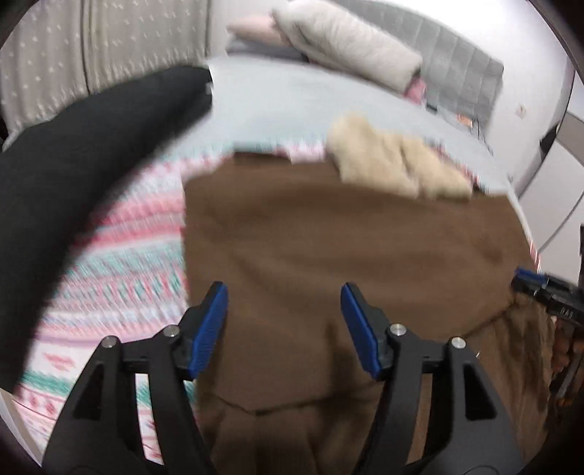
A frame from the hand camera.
1. Of the two, the spot at (322, 373) and the spot at (324, 187), which is closest to the camera?
spot at (322, 373)
2. The spot at (400, 147) is how far from the camera (cm)? Round it. Digits only.
26
3. Say the depth of the spot at (287, 356). Use cm. Round it. Digits only.
11
4. Which one's nearer, the spot at (458, 112) or the spot at (295, 354)?
spot at (295, 354)
5. Camera-to-spot at (340, 327) range (cm)? Round it. Digits only.
13
